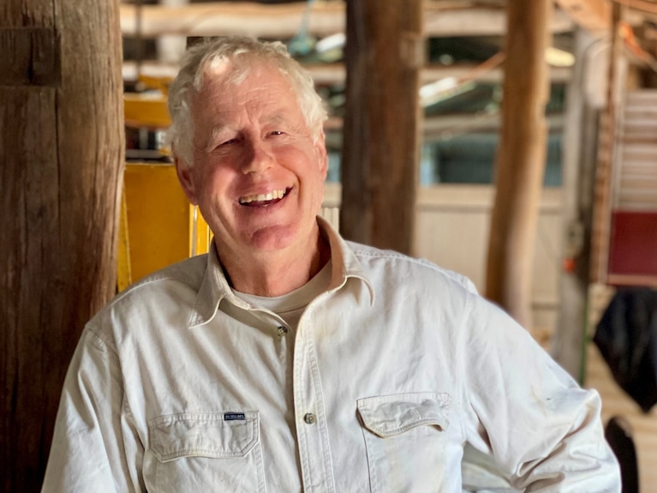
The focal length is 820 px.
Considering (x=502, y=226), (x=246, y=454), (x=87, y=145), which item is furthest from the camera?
(x=502, y=226)

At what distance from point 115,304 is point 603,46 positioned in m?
5.66

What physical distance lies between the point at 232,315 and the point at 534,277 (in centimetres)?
712

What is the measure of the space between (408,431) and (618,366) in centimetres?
386

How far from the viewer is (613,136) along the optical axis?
613 cm

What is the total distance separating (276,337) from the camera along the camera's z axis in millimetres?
1512

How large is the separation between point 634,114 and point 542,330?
181 centimetres

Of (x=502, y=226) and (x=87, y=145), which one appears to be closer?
(x=87, y=145)

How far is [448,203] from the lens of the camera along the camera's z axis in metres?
8.53

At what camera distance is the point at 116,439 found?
147cm

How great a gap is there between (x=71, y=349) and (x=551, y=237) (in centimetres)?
713

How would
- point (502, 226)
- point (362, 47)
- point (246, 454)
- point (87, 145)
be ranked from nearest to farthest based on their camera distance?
point (246, 454) < point (87, 145) < point (362, 47) < point (502, 226)

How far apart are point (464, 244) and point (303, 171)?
710 centimetres

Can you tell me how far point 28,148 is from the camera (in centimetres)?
173

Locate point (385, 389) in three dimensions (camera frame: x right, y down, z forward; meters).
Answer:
(0.11, 0.26, 1.50)

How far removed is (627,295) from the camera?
502 centimetres

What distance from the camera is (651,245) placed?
613 centimetres

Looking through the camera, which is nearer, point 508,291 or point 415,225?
point 415,225

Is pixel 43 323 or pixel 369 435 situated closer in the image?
pixel 369 435

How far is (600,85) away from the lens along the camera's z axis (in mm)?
6297

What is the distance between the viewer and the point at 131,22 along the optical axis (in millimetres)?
6161

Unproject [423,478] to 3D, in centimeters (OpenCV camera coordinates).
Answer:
(17, 42, 148)

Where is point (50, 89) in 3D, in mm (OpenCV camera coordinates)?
(-585, -331, 1720)
